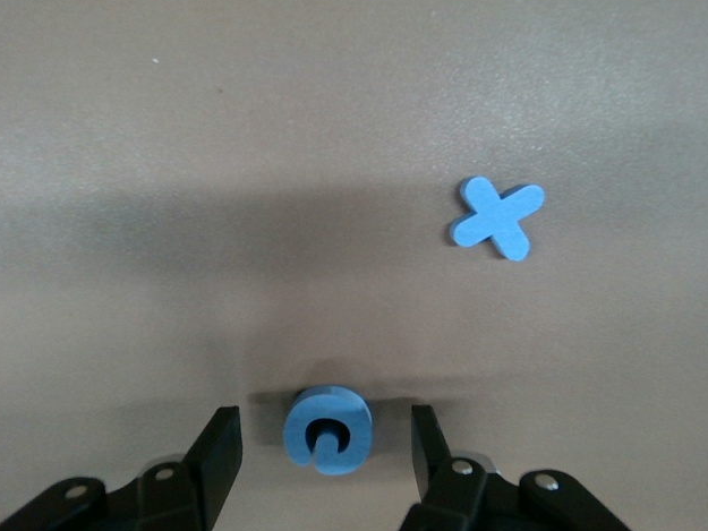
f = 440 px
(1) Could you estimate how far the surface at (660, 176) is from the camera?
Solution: 138 mm.
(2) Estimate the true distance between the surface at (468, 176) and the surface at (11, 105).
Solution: 153 mm.
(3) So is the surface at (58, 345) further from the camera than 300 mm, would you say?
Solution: No.
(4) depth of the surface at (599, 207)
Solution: 141 mm.
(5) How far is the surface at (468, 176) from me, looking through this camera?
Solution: 141 mm.
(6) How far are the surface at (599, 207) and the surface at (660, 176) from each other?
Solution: 21 mm.
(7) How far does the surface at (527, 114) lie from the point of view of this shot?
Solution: 137 mm.
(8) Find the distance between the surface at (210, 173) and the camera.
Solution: 145 mm.
